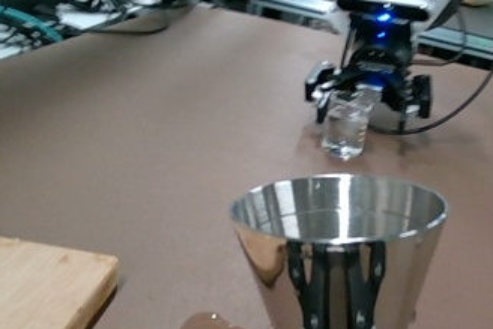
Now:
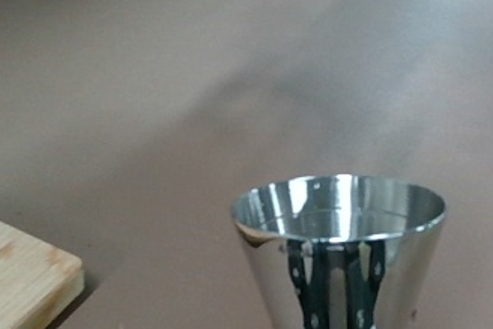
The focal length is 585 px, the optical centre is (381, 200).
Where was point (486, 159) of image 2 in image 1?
hidden
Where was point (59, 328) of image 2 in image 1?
[112, 305]
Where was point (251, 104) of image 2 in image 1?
[186, 169]
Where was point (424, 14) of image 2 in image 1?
[293, 98]
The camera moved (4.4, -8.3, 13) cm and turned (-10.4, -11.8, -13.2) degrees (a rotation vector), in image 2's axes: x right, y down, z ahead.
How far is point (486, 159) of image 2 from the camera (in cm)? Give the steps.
In image 1: hidden, so can't triangulate
Estimated depth: about 43.8 cm
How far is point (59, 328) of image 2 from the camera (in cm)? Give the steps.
In image 1: (112, 305)
Lens distortion: small
Corrected for the turn = (112, 305) rotated by (10.4, 11.8, 13.2) degrees = (244, 149)
Disparity in x = 244 - 59 = 185 px
Pixels from centre = 244 - 381 = -137 px
Depth = (focal length * move right - pixels from centre * move ahead) / disparity = (585 * 4.4 - (-137) * 13) / 185 = (2574 - (-1781)) / 185 = 4355 / 185 = 23.5 cm
